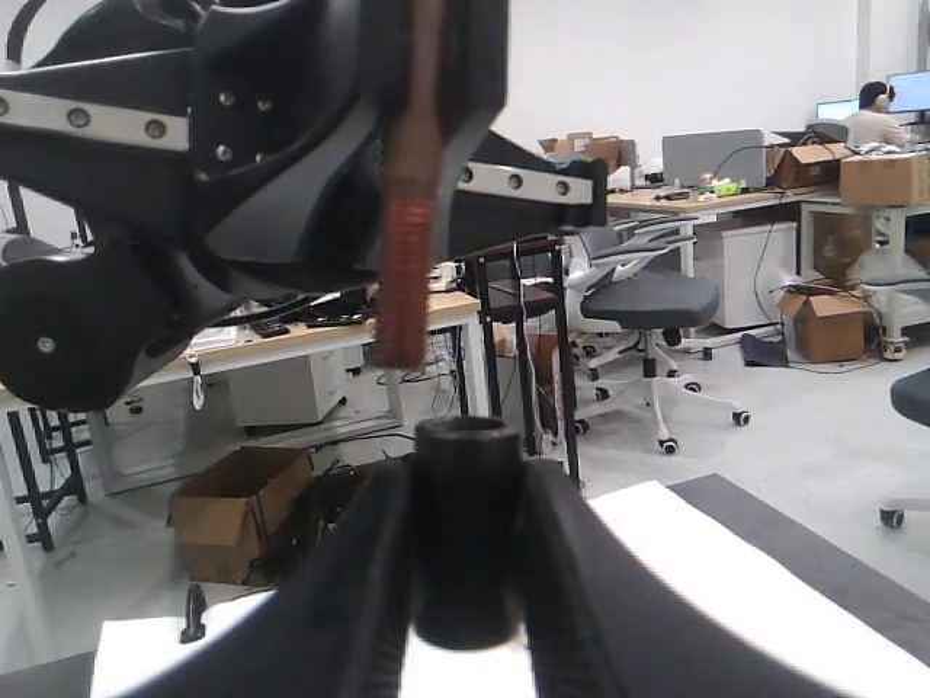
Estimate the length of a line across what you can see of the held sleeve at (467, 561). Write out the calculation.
Real size: about 3.4 cm
Edges: (467, 416), (467, 649)
Size in the image = 649 - 416 = 233 px
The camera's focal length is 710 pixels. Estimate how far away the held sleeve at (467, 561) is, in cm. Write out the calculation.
Depth = focal length * real size / size in the image = 710 * 3.4 / 233 = 10.4 cm
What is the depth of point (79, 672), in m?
0.63
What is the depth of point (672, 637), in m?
0.07
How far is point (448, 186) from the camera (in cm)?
12.8
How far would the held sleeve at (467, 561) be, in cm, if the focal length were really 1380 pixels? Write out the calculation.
Depth = focal length * real size / size in the image = 1380 * 3.4 / 233 = 20.1 cm
